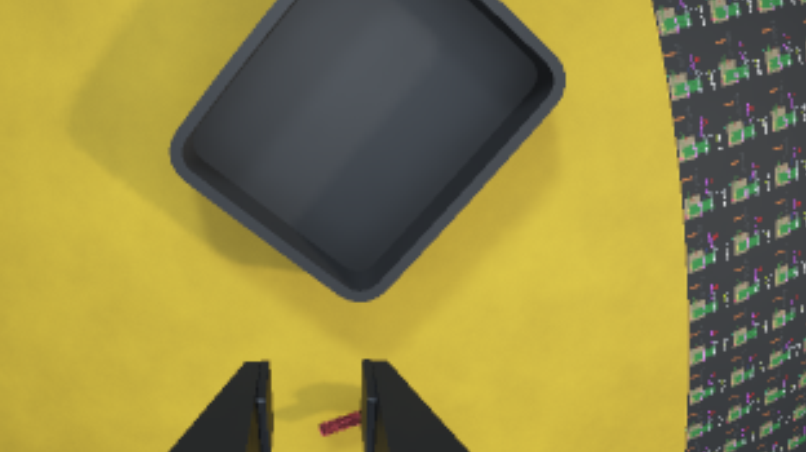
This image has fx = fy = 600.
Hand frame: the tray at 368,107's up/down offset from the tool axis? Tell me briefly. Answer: Approximately 0.027 meters up.
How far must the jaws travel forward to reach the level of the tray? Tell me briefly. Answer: Approx. 0.220 meters.
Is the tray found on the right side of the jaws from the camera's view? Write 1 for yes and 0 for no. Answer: 1
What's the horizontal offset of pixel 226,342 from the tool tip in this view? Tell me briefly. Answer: Roughly 0.059 meters to the left.
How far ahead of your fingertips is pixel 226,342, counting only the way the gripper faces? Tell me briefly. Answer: 0.226 meters or so.
